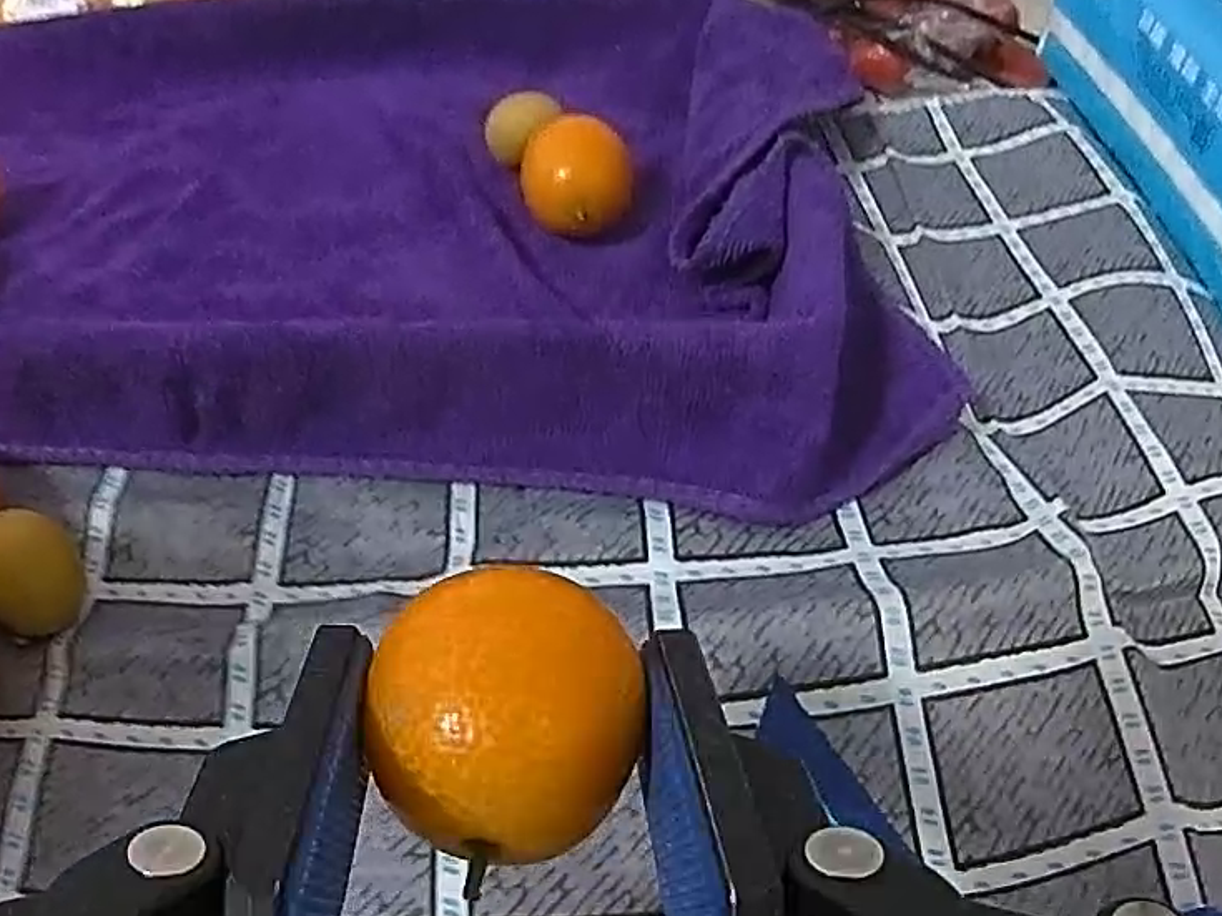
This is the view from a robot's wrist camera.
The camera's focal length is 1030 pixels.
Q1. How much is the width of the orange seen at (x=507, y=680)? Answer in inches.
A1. Somewhere near 1.2 inches.

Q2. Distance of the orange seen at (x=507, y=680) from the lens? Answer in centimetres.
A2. Roughly 9.9 centimetres.

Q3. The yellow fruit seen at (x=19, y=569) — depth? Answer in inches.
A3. That's 7.7 inches.

